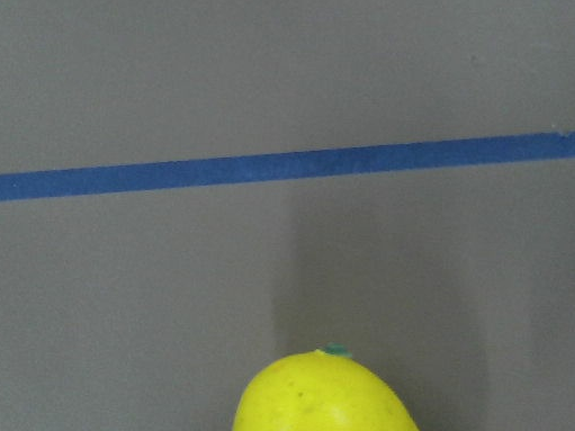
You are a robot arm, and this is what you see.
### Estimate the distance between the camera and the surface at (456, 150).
I'd say 19.1 centimetres.

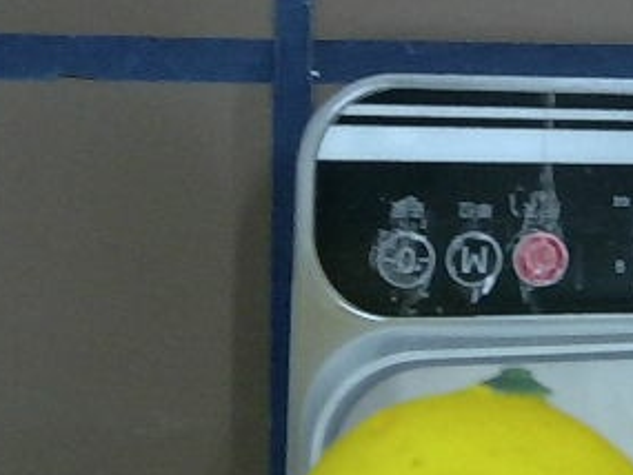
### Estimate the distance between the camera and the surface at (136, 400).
I'd say 23.4 centimetres.

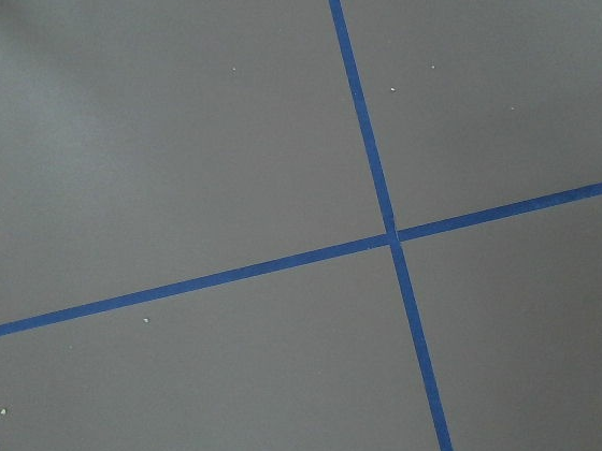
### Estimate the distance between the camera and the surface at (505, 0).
I'd say 43.4 centimetres.

